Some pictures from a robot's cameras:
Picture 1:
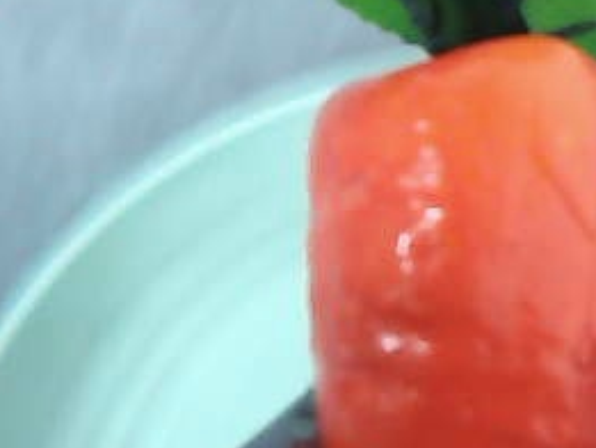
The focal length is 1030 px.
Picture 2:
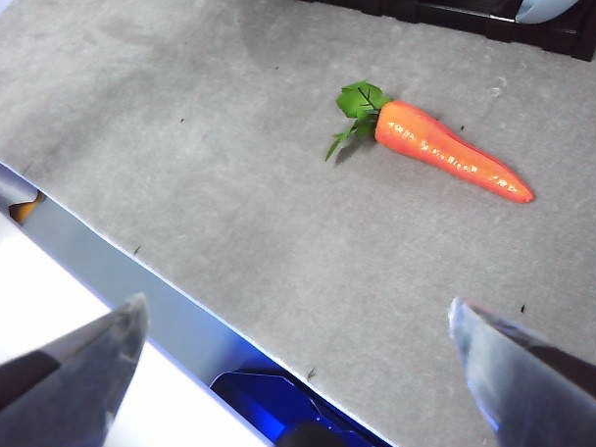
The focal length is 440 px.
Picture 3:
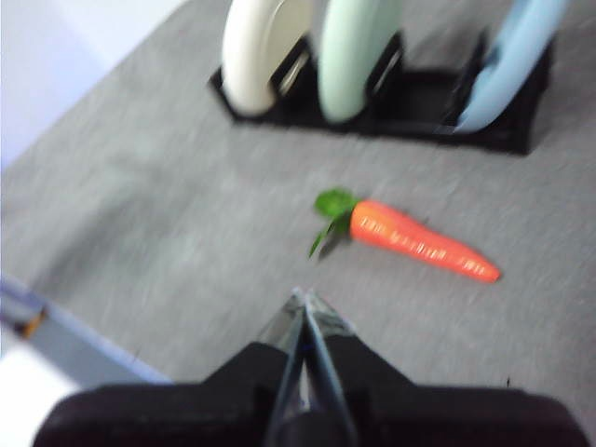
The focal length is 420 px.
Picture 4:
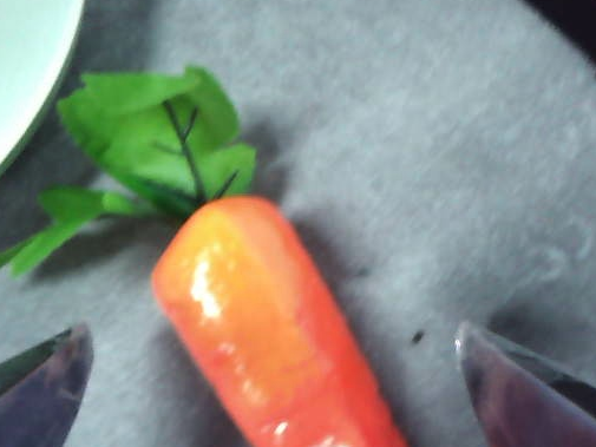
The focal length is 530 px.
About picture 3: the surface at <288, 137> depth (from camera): 569 mm
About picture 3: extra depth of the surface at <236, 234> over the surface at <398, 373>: 410 mm
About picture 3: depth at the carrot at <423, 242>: 382 mm
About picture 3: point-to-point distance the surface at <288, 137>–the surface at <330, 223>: 193 mm
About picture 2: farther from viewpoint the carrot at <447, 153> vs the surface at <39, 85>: The surface at <39, 85>
